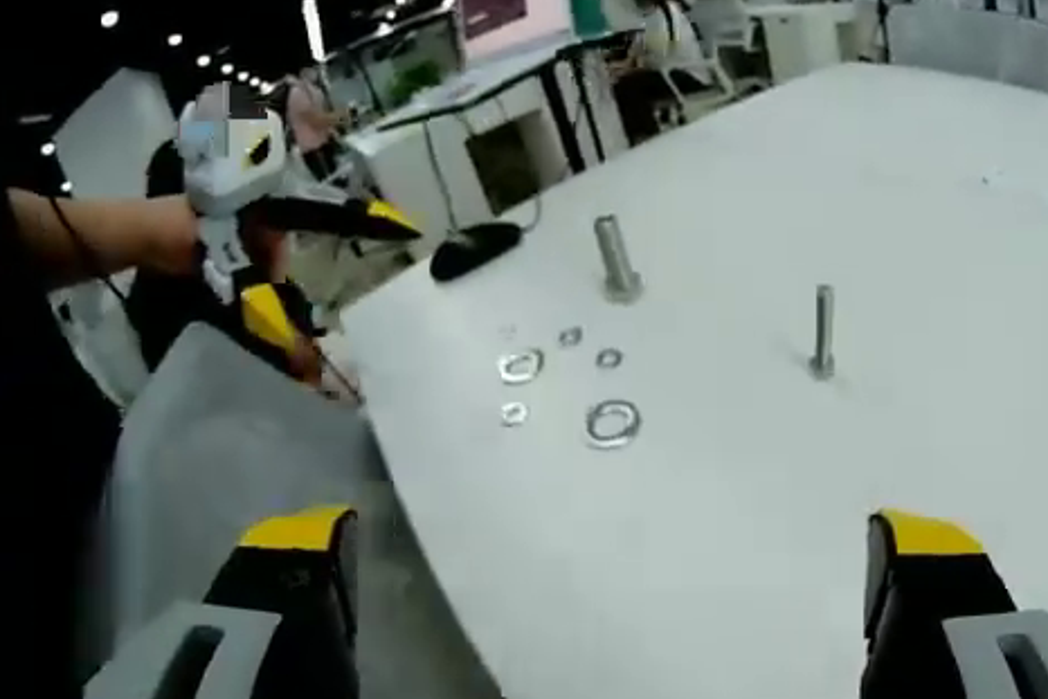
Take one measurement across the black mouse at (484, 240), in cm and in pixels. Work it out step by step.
True span: about 11.0 cm
Opposite edges: (430, 268), (517, 224)
Apparent span = sqrt((517 - 430)^2 + (268 - 224)^2) = 97 px
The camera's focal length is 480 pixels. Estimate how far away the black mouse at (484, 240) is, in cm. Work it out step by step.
Depth = focal length * true span / apparent span = 480 * 11.0 / 97 = 54.4 cm
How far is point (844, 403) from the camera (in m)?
0.243
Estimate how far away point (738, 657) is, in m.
0.155
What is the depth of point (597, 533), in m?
0.227
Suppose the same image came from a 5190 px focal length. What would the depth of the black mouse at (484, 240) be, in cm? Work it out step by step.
Depth = focal length * true span / apparent span = 5190 * 11.0 / 97 = 588.6 cm
